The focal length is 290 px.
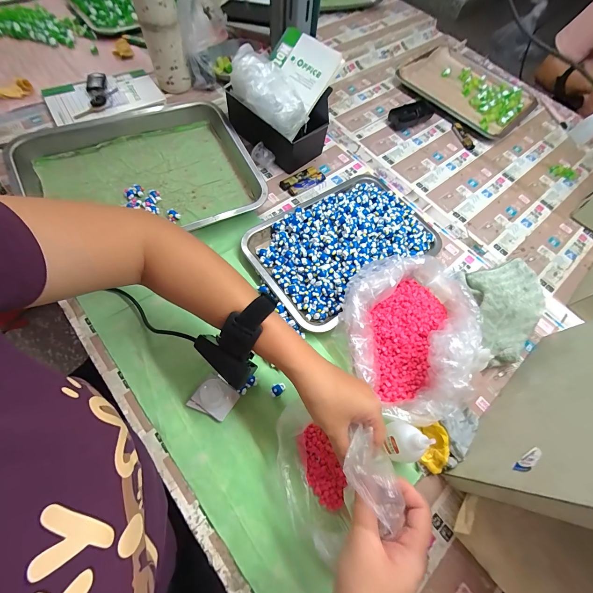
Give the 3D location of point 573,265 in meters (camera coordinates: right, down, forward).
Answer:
(0.515, -0.058, 0.531)

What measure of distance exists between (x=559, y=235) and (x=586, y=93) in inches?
20.56

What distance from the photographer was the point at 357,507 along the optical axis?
26.4 cm

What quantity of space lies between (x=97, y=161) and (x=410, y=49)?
2.862ft

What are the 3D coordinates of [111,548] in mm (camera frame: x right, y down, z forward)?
(-105, 142, 161)

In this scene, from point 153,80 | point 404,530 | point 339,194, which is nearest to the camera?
point 404,530

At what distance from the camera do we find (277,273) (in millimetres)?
450

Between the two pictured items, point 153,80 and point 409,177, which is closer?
point 409,177

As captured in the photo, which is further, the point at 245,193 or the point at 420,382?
the point at 245,193

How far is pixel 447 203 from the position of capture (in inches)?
22.65

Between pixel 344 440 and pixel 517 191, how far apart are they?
0.646 metres

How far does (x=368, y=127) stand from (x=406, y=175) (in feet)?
0.534

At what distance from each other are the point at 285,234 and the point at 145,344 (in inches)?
10.57

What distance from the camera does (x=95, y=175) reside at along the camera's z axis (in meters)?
0.526

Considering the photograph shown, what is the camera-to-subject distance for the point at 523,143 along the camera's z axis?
678 mm

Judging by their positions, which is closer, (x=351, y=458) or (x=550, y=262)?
(x=351, y=458)

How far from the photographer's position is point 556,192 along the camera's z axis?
0.616 m

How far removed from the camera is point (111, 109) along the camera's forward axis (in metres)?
0.602

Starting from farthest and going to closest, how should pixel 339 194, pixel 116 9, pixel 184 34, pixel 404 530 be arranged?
1. pixel 116 9
2. pixel 184 34
3. pixel 339 194
4. pixel 404 530

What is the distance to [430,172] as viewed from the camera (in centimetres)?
60.8

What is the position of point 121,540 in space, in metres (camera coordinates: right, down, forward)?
(-0.103, 0.144, 0.168)

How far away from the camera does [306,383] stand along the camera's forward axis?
10.74 inches

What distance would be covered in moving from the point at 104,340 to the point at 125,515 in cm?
27.9
